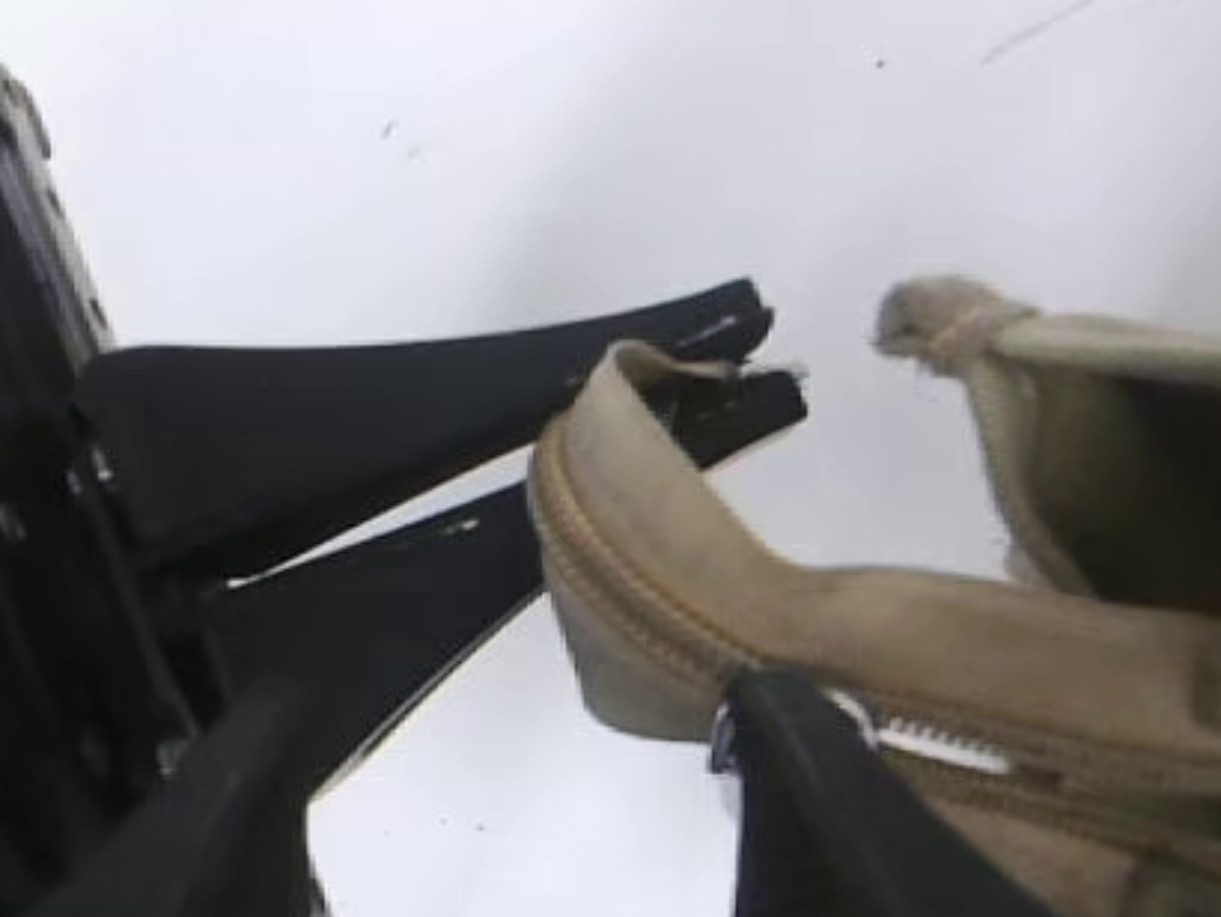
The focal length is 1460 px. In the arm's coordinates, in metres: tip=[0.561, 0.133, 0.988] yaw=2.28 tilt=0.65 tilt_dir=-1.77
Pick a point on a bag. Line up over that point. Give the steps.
Bag: at (1127, 692)
Going straight down, the gripper lands at: (619, 764)
Gap right in the image ≈ 0.046 m
Gap up in the image ≈ 0.008 m
Image right, in the arm's axes = (cos(yaw), sin(yaw)) = (cos(2.28), sin(2.28)) = (-0.651, 0.759)
Image up, in the arm's axes = (-sin(yaw), cos(yaw)) = (-0.759, -0.651)
Move = gap right * image right + gap up * image up = 0.046 * (-0.651, 0.759) + 0.008 * (-0.759, -0.651) = (-0.036, 0.030) m
Target = tip + move = (0.561, 0.133) + (-0.036, 0.030) = (0.525, 0.163) m
Length of the move = sqrt((-0.036)^2 + 0.030^2) = 0.047 m
Lined up before moving (within 0.02 m)? 0.047 >= 0.02, so no
